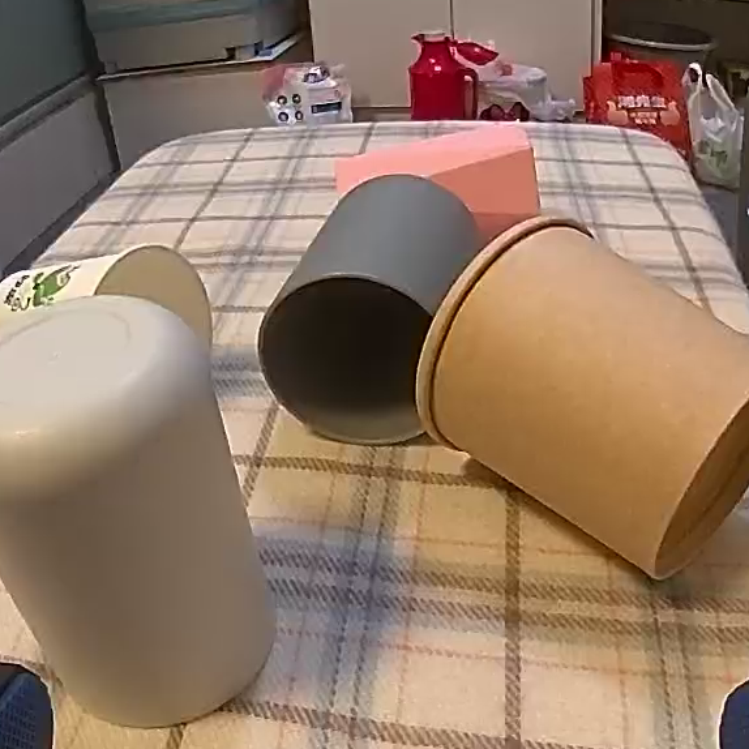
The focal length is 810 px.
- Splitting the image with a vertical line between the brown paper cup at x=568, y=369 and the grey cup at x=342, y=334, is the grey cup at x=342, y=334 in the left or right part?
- left
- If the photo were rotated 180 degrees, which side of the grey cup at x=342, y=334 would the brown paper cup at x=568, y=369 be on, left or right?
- left
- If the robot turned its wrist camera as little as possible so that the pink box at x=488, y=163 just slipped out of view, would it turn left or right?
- left
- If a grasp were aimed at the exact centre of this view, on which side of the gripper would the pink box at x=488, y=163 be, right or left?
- right
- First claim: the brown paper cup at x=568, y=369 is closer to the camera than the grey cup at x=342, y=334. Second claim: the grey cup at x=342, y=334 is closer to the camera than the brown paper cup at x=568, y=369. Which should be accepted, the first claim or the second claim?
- the first claim
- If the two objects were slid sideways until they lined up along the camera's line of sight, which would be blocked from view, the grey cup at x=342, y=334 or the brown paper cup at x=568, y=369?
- the grey cup
